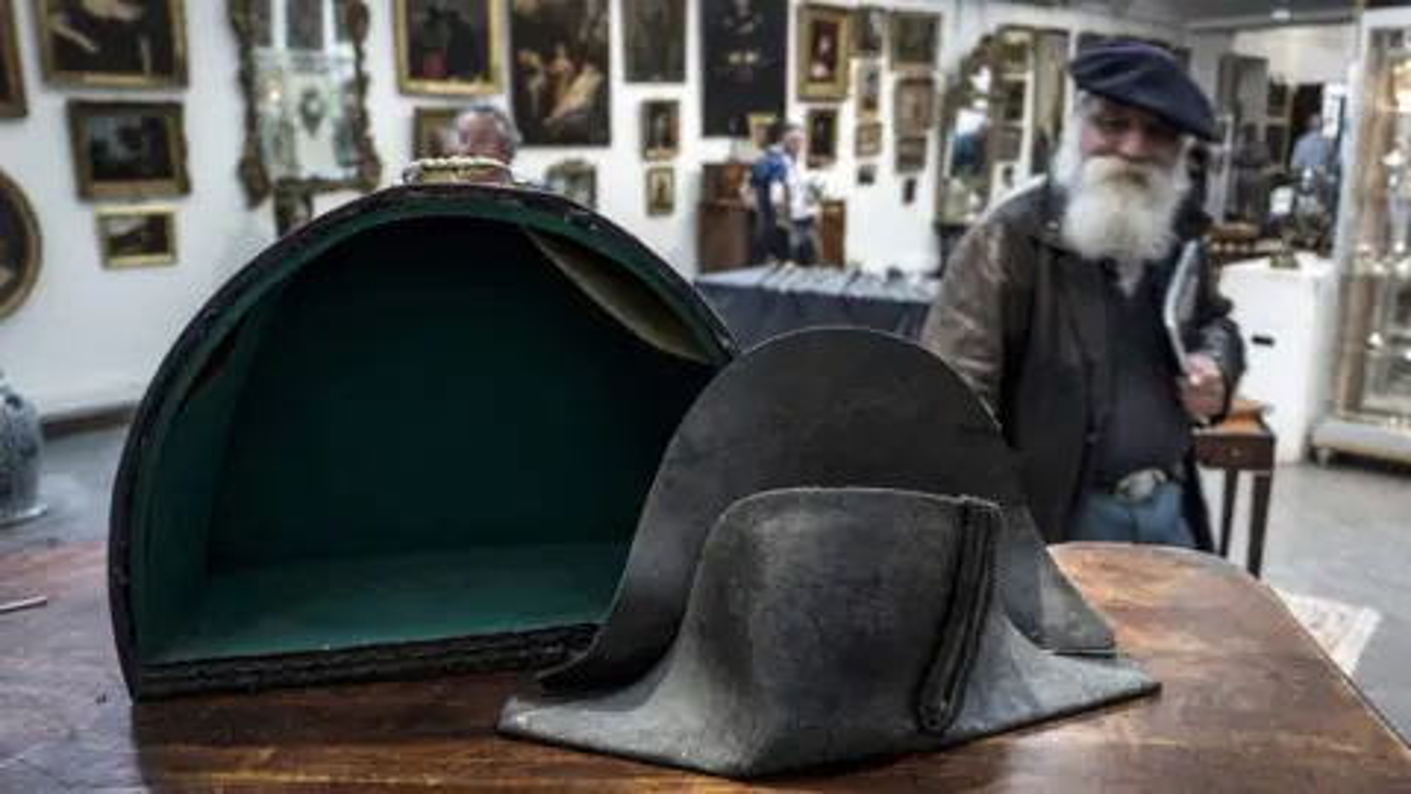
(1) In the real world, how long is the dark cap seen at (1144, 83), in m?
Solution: 0.27
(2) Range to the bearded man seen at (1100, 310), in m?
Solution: 3.47
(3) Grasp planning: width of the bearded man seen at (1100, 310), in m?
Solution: 0.56
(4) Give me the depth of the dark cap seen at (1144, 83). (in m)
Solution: 3.38
